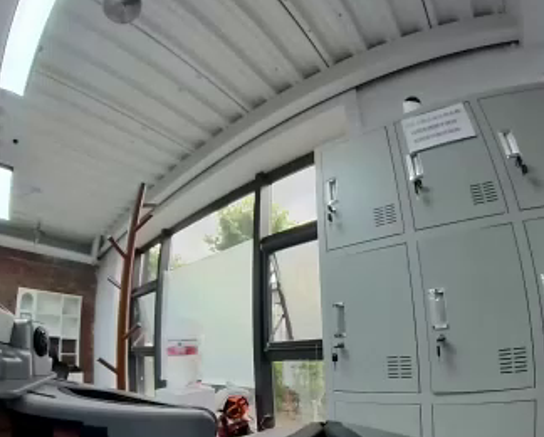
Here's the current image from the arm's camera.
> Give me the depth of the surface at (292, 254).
1.91 meters
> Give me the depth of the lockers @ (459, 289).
0.51 meters
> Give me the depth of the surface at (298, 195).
2.09 meters
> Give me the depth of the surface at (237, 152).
2.26 meters
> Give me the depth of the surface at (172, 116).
2.23 meters
